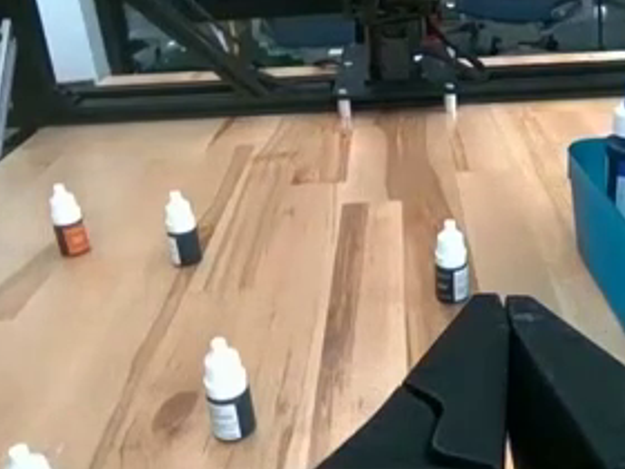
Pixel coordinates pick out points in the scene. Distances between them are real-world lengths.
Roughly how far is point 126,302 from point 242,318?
77 millimetres

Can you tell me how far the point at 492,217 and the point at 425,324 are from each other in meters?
0.135

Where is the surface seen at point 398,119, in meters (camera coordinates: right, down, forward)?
(0.086, -0.113, 0.707)

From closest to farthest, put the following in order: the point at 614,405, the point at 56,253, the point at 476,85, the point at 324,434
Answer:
the point at 614,405 → the point at 324,434 → the point at 56,253 → the point at 476,85

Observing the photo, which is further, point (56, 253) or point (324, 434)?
point (56, 253)

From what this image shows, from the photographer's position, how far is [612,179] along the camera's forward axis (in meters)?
0.408

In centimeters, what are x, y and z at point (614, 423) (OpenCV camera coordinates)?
(2.7, 1.7, 6.3)

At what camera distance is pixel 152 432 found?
354 millimetres

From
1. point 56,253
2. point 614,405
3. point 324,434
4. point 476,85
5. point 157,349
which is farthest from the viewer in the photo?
point 476,85

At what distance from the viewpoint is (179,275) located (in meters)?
0.482

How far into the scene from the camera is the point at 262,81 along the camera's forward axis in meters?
0.782

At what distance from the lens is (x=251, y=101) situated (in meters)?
0.761

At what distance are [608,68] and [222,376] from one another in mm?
608

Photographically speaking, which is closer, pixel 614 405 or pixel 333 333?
pixel 614 405

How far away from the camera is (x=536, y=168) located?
0.568m

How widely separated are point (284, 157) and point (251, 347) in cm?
27.3

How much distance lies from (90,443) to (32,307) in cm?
14.1

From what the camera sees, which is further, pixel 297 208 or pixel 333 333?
pixel 297 208

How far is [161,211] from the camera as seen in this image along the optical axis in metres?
0.574

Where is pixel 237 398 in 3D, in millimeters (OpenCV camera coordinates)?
(-32, 73, 337)

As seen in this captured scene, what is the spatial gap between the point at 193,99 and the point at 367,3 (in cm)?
20.9

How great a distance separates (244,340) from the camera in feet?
1.339

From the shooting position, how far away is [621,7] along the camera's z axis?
3377mm
